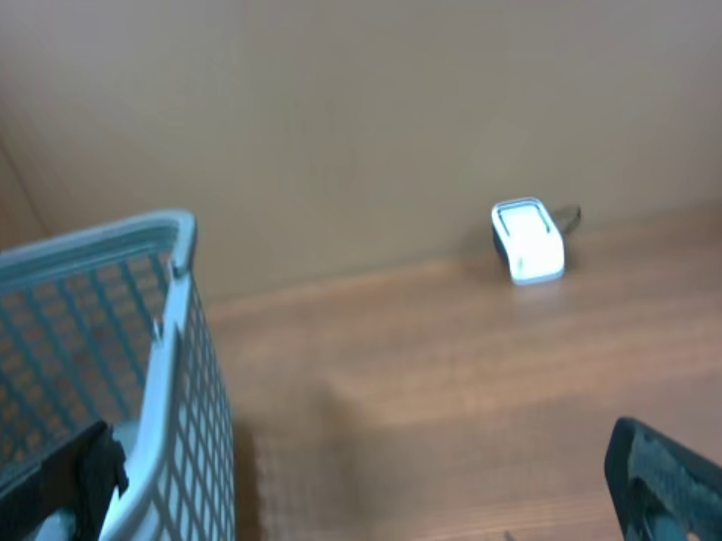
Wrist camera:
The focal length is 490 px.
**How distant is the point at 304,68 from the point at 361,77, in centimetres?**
9.0

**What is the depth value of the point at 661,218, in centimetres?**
88.1

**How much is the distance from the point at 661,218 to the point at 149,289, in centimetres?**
86.1

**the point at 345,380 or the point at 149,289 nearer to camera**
point at 149,289

